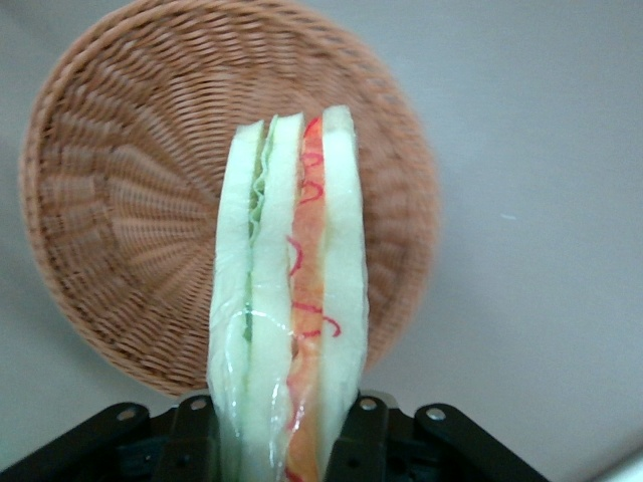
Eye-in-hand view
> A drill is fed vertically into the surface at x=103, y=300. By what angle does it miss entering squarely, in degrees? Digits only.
56
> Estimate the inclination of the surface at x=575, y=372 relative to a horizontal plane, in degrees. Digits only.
0
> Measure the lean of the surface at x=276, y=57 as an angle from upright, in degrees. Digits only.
36
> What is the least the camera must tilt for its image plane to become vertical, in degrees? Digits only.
75
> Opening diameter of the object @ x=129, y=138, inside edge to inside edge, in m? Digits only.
0.27
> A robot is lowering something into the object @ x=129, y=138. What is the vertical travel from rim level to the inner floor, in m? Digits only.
0.05
